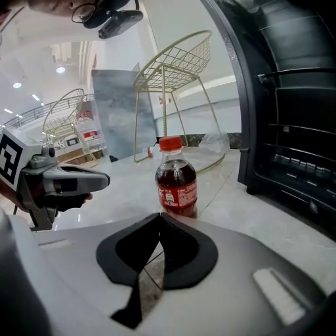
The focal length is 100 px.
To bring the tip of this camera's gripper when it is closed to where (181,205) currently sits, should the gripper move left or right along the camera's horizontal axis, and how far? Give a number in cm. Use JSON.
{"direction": "right", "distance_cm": 3.4}

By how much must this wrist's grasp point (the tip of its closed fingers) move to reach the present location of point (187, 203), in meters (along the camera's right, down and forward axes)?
(0.042, -0.003, 0.019)

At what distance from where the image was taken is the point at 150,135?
91.4 centimetres

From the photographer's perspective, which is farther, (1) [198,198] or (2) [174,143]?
(1) [198,198]

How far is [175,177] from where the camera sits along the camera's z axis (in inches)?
4.59

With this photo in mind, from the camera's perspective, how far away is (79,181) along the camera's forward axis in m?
0.109

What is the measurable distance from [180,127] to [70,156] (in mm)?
1481

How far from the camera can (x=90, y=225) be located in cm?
17.5

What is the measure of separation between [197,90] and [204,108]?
11.77 inches

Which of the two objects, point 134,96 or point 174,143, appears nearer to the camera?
point 174,143

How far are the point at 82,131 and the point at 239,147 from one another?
149.5 cm

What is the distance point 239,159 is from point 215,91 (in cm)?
40.3

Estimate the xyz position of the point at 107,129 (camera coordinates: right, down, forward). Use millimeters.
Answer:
(-460, -303, 649)

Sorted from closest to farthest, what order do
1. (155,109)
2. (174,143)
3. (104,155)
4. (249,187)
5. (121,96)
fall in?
1. (174,143)
2. (249,187)
3. (121,96)
4. (155,109)
5. (104,155)

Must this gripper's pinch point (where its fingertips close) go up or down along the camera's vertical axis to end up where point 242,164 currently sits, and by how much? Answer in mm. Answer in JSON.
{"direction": "up", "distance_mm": 57}

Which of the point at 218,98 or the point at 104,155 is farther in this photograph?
the point at 104,155

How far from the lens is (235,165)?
0.348m

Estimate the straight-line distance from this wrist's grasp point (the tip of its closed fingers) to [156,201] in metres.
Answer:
0.143

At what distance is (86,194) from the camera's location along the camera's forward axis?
14.2 centimetres

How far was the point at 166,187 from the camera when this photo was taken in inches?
4.71

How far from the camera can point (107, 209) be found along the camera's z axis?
0.228m

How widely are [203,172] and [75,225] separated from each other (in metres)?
0.426

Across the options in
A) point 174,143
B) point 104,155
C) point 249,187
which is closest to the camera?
point 174,143

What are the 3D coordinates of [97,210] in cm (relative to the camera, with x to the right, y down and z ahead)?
(-19.4, 12.2, 22.7)

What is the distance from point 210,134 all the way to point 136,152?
24.35 inches

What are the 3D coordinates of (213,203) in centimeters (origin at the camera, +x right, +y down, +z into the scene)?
(10.2, 7.9, 20.9)

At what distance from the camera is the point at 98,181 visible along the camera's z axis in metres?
0.134
